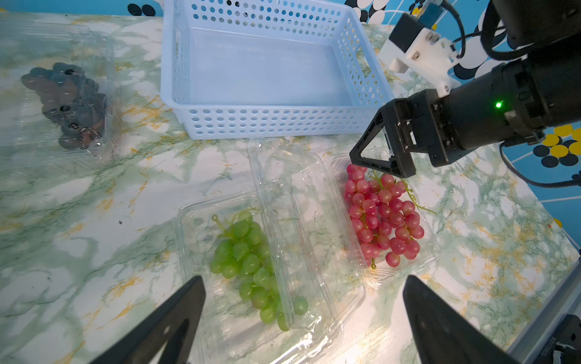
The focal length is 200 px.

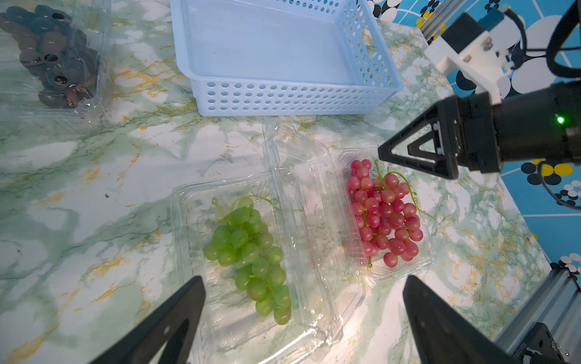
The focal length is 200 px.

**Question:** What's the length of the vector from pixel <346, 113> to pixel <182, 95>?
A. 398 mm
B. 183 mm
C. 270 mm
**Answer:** C

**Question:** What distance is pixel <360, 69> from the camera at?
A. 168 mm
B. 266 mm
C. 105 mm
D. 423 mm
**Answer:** D

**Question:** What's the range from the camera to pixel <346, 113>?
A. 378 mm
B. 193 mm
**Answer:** A

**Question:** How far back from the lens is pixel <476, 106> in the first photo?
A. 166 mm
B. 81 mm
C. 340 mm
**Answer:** A

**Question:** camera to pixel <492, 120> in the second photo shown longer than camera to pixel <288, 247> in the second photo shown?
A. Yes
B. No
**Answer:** B

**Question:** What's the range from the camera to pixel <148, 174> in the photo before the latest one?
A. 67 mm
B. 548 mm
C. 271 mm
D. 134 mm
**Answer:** C

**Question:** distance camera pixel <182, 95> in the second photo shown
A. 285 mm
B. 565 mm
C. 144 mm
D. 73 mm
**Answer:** A

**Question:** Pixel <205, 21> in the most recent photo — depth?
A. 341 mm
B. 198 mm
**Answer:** A

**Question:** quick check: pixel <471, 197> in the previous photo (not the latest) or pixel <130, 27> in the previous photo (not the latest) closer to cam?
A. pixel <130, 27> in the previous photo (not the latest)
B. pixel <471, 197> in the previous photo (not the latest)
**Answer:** A

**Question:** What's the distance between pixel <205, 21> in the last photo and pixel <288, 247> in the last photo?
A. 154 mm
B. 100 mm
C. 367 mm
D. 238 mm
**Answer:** C

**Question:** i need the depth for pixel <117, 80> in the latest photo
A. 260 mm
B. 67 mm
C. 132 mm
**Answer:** A

